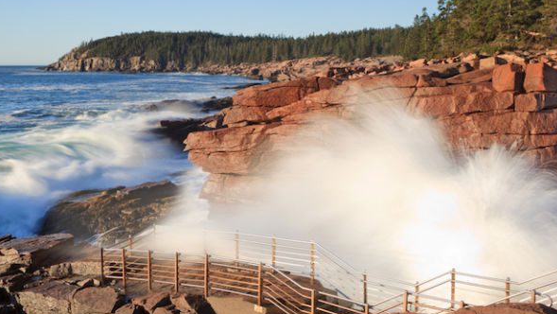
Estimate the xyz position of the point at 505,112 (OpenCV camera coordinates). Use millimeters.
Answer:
(7921, -1581, 15649)

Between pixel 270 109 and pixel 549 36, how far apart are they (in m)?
52.2

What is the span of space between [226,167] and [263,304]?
8888 mm

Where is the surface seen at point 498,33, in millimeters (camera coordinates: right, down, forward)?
(28323, -15957, 57407)

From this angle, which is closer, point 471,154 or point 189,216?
point 471,154

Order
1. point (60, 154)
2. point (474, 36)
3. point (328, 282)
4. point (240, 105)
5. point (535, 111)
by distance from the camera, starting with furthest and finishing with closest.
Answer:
point (474, 36) > point (60, 154) > point (240, 105) > point (535, 111) > point (328, 282)

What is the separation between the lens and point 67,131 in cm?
4296

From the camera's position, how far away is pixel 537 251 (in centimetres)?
1412

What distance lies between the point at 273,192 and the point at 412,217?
572cm

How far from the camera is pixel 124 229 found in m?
19.9

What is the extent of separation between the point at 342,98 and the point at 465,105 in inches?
172

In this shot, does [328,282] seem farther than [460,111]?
No

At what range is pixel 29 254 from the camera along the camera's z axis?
1367 cm

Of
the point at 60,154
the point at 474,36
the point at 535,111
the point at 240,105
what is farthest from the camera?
the point at 474,36

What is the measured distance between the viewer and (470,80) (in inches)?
679

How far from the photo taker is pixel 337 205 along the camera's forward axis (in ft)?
58.6

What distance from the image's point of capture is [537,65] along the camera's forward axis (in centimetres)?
1595

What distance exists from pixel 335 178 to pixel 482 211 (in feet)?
18.1

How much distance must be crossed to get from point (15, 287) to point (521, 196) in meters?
16.8

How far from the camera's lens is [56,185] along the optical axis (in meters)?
27.7

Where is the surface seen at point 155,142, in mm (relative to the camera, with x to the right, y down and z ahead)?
(-11959, -1420, 40910)

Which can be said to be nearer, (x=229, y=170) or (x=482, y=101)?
(x=482, y=101)

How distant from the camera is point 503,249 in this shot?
14.1 m
